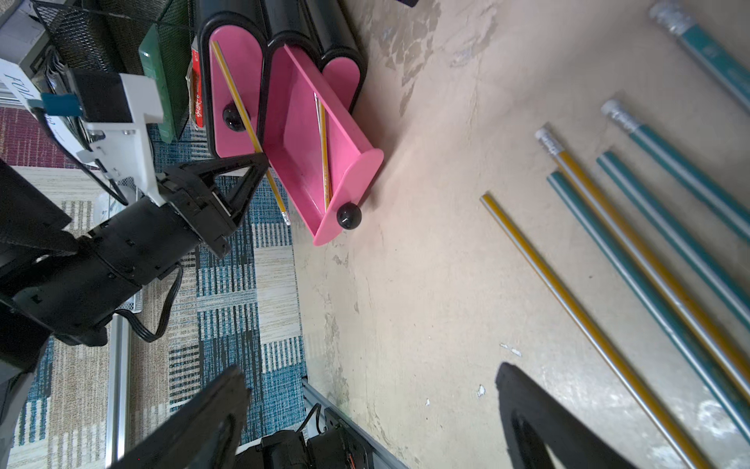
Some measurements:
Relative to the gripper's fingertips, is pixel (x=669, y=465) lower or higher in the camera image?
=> Pixel (x=669, y=465) is lower in the camera image.
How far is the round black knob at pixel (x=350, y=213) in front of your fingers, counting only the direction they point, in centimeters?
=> The round black knob at pixel (x=350, y=213) is 22.6cm ahead.
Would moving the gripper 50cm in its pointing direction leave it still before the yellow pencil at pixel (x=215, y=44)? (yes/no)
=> No.
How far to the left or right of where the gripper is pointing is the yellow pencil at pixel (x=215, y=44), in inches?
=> 6.2in to the left.
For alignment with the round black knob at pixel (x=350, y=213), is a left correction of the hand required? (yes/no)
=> Yes.
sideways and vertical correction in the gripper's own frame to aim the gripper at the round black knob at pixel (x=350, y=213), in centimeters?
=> Aligning the claw with the round black knob at pixel (x=350, y=213) in the tool frame takes 2.6cm to the left and 3.4cm down.
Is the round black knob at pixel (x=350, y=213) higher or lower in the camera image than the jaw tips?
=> The round black knob at pixel (x=350, y=213) is higher in the camera image.
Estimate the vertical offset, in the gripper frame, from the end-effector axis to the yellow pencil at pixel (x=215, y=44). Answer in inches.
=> The up/down offset of the yellow pencil at pixel (x=215, y=44) from the tool axis, in the gripper's frame, is 5.0in up.
